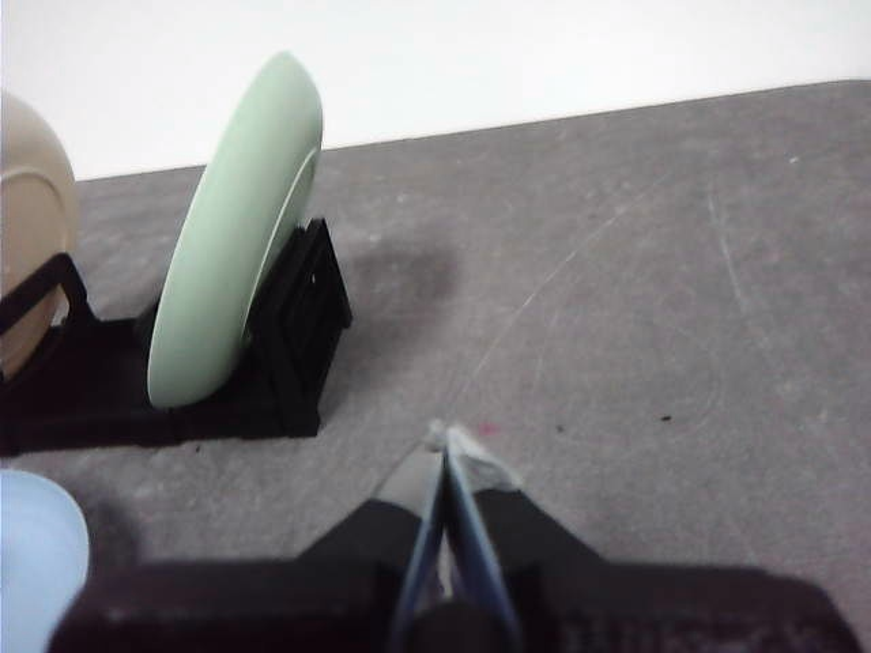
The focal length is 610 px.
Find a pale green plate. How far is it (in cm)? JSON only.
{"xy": [247, 210], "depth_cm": 25.2}
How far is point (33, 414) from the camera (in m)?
0.365
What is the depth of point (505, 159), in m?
0.644
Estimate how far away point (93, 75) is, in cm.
73.0
